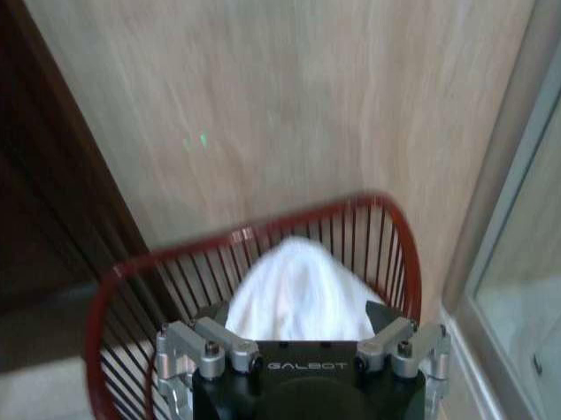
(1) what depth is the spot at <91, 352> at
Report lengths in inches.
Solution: It's roughly 12.5 in from the lens.
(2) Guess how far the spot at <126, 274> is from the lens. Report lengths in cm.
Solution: 39.0 cm from the camera.
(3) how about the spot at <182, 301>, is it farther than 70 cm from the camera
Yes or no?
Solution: No
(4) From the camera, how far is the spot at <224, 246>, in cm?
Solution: Roughly 40.3 cm from the viewpoint.
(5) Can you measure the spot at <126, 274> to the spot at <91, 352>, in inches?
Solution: The distance is about 3.6 in.
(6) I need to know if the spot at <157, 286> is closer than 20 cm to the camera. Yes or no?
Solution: No
